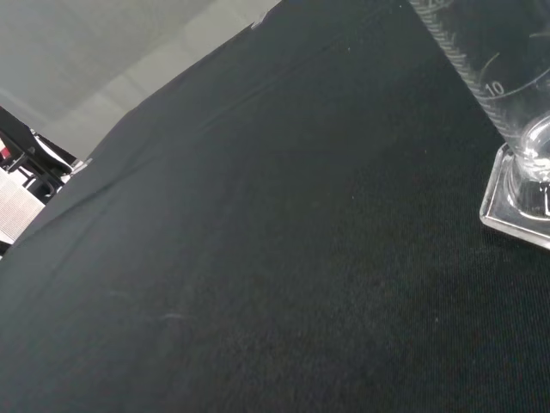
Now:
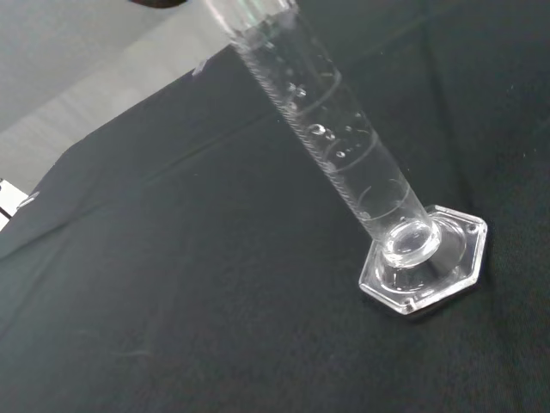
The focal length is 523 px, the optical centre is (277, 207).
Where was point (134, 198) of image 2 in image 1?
[181, 151]
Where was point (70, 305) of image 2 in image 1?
[105, 264]
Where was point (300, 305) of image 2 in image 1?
[382, 251]
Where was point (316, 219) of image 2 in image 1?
[403, 144]
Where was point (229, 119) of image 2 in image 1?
[289, 58]
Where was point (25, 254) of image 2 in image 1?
[70, 216]
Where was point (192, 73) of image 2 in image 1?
[251, 26]
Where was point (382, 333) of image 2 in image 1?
[523, 284]
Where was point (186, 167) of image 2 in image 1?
[238, 113]
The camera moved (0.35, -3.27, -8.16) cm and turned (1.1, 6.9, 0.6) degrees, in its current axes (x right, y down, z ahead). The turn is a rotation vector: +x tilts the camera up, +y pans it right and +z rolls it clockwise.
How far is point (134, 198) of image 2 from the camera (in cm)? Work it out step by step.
Same point in image 1: (181, 151)
Lens distortion: small
Without the rotation = (181, 151) rotated by (-1.1, -6.9, -0.6) degrees = (114, 161)
Disparity in y = 161 − 198 = -37 px
Pixels from centre = 161 − 207 = -46 px
Depth = (focal length × move down − pixels from centre × move ahead) ÷ disparity = (523 × (-3.27) − (-46) × (-8.16)) ÷ (-37) = (-1710.21 − 375.36) ÷ (-37) = -2085.57 ÷ (-37) = 56.4 cm
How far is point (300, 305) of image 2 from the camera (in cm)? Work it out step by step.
Same point in image 1: (382, 251)
Lens distortion: small
Without the rotation = (382, 251) rotated by (-1.1, -6.9, -0.6) degrees = (318, 260)
Disparity in y = 260 − 305 = -45 px
Pixels from centre = 260 − 207 = 53 px
Depth = (focal length × move down − pixels from centre × move ahead) ÷ disparity = (523 × (-3.27) − 53 × (-8.16)) ÷ (-45) = (-1710.21 − (-432.48)) ÷ (-45) = -1277.73 ÷ (-45) = 28.4 cm
